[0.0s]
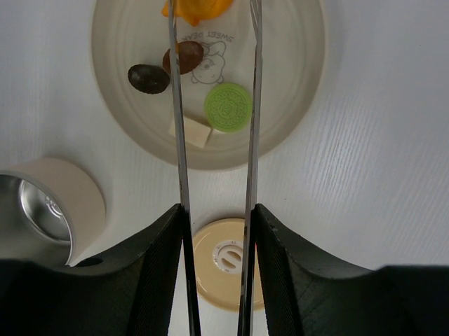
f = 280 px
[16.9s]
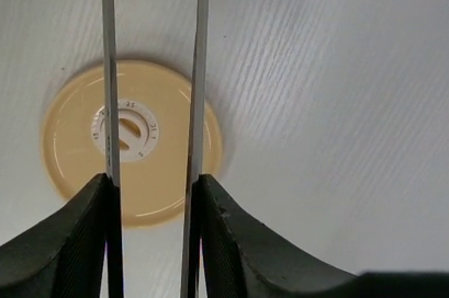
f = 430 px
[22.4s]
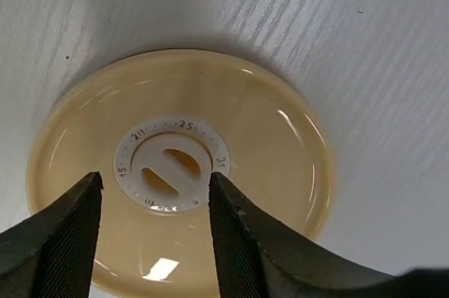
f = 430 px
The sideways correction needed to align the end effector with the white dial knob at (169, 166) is 0.6 cm to the right.
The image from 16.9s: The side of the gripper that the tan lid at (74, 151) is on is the left.
